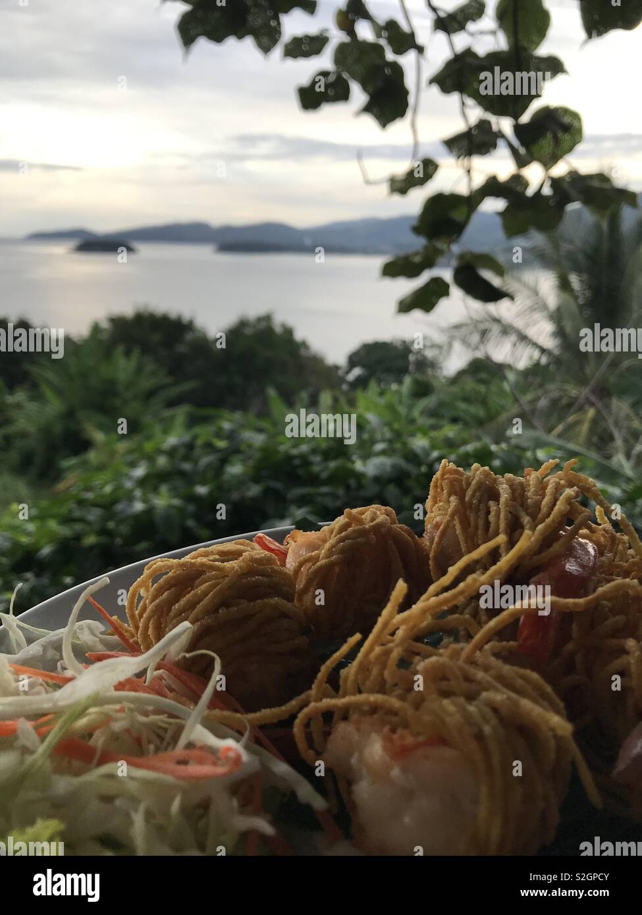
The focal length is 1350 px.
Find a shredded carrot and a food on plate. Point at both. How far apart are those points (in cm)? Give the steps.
Shredded carrot: at (157, 761), depth ≈ 26.8 cm
Food on plate: at (443, 748), depth ≈ 25.3 cm
Gap in the image plane ≈ 5.6 cm
Depth gap = 26.8 - 25.3 = 1.5 cm
Straight-line distance = √(gap in the image plane² + depth gap²) = √(5.6² + 1.5²) = 5.8 cm
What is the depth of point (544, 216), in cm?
26.4
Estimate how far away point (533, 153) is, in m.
0.269
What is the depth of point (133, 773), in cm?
26.5
